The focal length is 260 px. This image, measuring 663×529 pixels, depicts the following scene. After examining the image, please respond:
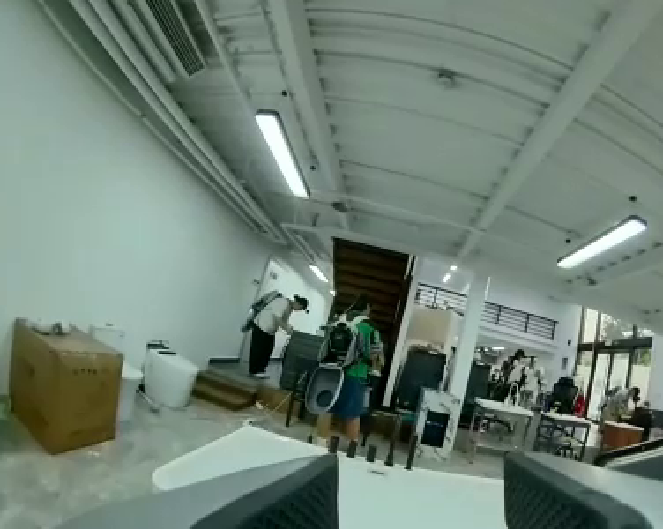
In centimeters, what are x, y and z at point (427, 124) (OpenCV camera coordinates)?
(68.3, -114.9, 199.5)

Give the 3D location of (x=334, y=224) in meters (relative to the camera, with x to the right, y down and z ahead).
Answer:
(0.032, -0.619, 4.331)

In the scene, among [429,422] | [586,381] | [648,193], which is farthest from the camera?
[586,381]

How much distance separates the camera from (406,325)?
12.525 feet

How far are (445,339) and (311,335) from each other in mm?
2480

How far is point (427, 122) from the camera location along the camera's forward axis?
6.479 ft

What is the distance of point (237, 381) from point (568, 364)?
20.320ft

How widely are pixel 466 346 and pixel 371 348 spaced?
162.3cm

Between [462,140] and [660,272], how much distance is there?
3.054 m

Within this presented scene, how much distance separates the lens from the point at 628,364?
9.717 feet

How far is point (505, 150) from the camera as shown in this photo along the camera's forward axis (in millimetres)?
1834

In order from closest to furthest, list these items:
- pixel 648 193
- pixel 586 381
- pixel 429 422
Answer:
pixel 648 193, pixel 429 422, pixel 586 381

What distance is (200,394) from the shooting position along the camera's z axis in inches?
125.03

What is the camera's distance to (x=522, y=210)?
7.659 ft

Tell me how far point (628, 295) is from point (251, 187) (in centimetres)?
600.6

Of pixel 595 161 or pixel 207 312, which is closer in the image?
pixel 595 161

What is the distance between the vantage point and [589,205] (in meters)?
1.734

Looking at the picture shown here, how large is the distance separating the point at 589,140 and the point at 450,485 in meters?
2.408

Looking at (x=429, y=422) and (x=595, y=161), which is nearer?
(x=595, y=161)

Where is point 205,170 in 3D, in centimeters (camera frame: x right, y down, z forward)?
(-147.8, -110.7, 320.8)

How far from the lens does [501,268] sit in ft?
11.134

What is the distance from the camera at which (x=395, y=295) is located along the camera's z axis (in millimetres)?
4723

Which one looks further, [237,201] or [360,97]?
[237,201]
